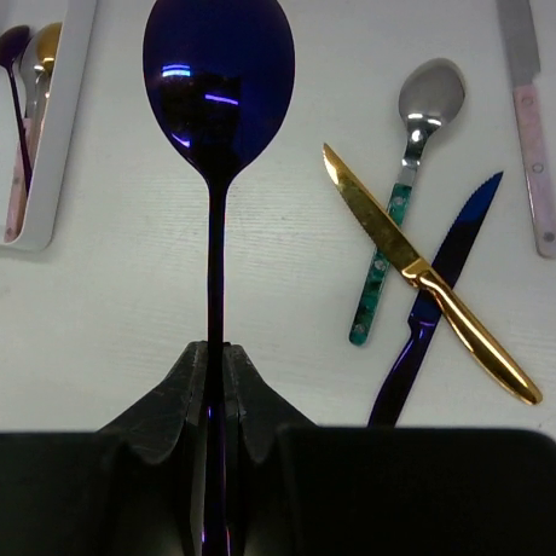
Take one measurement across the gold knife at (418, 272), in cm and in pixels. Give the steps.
True size ~ 20.9 cm
Edge pixels: (325, 164), (532, 404)
Size in pixels = sqrt((532 - 325)**2 + (404 - 164)**2) = 317 px
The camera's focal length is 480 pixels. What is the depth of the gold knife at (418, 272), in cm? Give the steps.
Depth = focal length * true size / size in pixels = 480 * 20.9 / 317 = 31.6 cm
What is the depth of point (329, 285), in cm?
34.3
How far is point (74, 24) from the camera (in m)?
0.41
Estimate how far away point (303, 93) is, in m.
0.36
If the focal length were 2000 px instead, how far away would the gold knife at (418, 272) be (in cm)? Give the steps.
Depth = focal length * true size / size in pixels = 2000 * 20.9 / 317 = 131.9 cm
